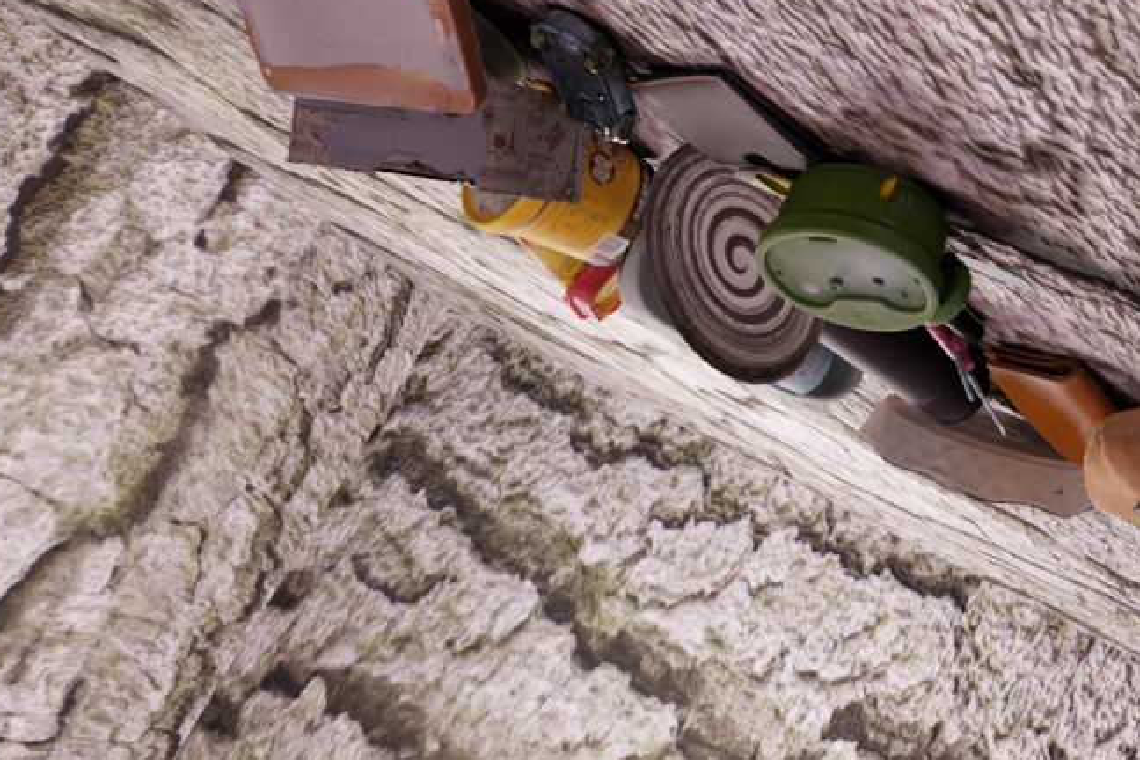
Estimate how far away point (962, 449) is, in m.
1.346
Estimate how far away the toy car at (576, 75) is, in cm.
105.2
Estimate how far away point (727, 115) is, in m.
1.000
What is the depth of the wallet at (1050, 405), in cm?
121.0
